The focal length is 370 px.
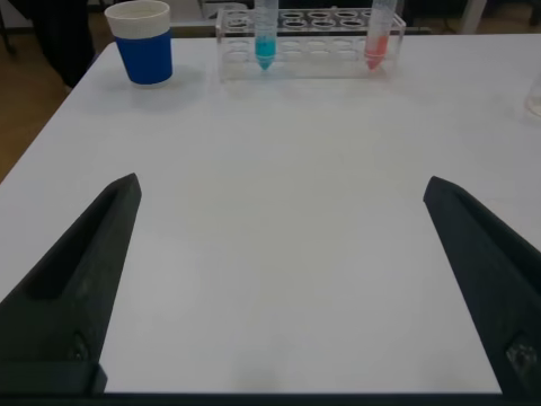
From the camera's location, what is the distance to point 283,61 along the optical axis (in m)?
0.512

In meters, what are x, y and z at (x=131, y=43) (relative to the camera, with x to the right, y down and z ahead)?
(-0.166, -0.190, 0.423)

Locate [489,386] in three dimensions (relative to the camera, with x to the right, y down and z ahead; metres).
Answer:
(0.129, 0.108, 0.219)

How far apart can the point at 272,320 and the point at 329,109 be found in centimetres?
28.4

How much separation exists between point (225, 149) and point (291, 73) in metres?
0.193

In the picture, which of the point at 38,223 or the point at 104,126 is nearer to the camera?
the point at 38,223

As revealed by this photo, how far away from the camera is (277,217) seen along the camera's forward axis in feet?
1.024

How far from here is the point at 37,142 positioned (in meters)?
0.383

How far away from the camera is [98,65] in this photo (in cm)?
52.3

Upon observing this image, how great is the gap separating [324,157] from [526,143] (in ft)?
0.732

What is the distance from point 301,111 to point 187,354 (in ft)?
1.014

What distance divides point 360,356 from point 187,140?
0.893 feet

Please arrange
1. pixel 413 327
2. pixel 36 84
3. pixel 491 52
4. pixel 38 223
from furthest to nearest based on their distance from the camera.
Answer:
pixel 36 84
pixel 491 52
pixel 38 223
pixel 413 327

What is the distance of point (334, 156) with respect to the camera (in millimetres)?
376

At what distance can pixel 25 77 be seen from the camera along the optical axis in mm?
2117

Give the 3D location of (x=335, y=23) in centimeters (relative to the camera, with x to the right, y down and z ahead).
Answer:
(9.1, -25.3, 51.3)

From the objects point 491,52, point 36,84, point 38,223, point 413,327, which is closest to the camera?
point 413,327

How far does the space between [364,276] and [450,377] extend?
0.080 metres

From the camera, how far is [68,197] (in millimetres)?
322

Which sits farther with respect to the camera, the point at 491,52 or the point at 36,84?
the point at 36,84

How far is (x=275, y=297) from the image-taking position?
10.13 inches

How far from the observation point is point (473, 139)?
40.4cm

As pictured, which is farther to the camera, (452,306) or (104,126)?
(104,126)
